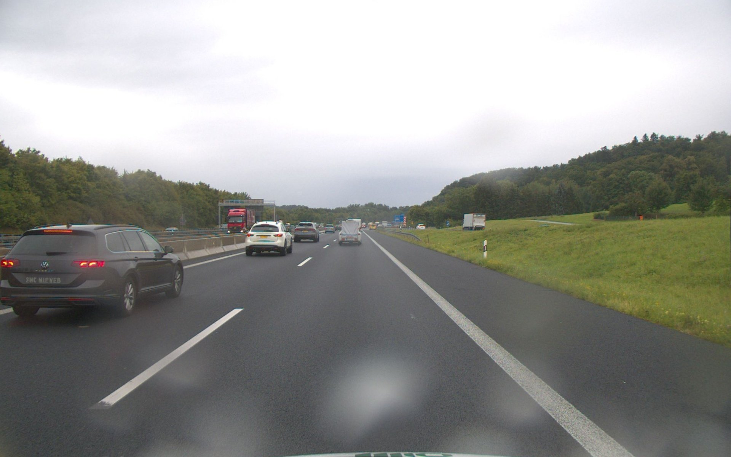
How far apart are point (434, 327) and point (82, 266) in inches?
202

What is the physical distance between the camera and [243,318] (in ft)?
33.2

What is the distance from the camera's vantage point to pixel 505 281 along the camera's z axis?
17249 millimetres

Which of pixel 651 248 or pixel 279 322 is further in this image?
pixel 651 248

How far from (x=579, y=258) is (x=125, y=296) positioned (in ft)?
66.3

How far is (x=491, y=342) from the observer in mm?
8203

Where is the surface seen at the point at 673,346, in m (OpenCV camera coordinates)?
(3.94, 1.52, 8.03)

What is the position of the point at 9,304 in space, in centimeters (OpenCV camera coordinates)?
(-491, 103, 834)

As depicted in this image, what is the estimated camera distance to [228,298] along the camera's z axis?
42.3 feet

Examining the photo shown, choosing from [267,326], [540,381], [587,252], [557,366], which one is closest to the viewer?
[540,381]

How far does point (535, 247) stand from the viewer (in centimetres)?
3296

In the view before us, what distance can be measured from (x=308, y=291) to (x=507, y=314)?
5220 millimetres

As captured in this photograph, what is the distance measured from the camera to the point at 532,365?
6.93m

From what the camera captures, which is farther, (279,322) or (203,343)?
(279,322)

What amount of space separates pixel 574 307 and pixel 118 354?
8.31 m

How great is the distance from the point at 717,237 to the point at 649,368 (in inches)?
641

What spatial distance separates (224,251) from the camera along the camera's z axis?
32.0 m

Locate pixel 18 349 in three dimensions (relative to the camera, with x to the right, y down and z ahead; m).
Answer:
(-4.34, 1.45, 7.55)

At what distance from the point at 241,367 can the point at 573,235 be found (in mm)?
29415

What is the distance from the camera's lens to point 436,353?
24.1 ft

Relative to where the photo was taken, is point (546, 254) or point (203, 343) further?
point (546, 254)

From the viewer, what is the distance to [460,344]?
318 inches

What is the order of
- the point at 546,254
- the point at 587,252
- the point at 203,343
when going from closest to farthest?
1. the point at 203,343
2. the point at 587,252
3. the point at 546,254
